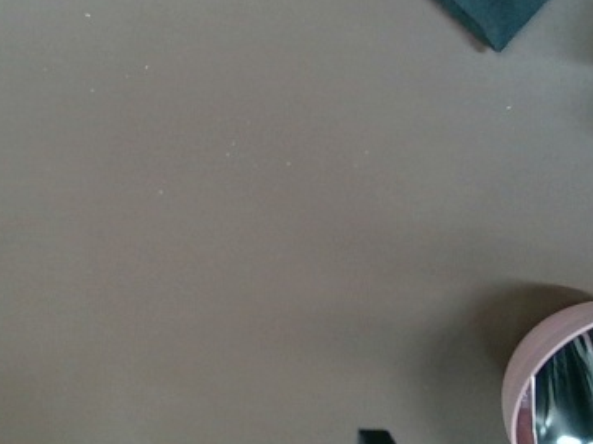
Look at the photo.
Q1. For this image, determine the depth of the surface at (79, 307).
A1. 586mm

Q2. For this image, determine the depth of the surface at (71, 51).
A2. 523mm

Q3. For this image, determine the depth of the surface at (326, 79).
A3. 551mm

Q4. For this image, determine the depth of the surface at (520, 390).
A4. 544mm

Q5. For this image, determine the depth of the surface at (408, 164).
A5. 578mm

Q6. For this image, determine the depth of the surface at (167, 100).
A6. 542mm

